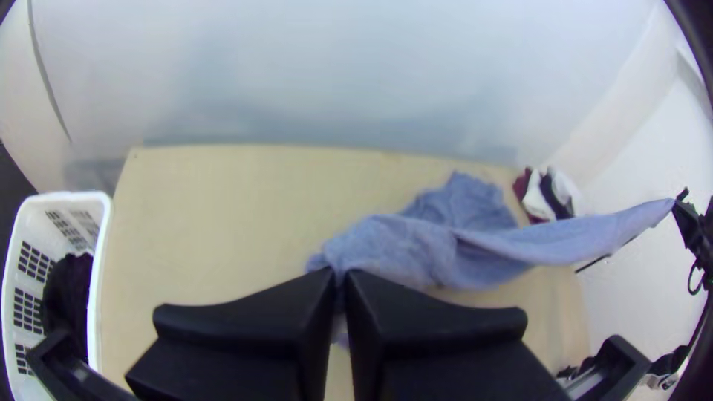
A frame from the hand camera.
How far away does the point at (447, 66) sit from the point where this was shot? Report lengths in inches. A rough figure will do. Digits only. 20
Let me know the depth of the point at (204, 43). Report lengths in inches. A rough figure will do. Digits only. 15
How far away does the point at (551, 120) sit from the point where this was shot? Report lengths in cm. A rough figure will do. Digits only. 68
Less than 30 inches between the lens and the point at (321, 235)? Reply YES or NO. YES
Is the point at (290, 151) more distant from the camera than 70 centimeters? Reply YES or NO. NO
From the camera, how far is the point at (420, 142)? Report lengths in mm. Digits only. 736
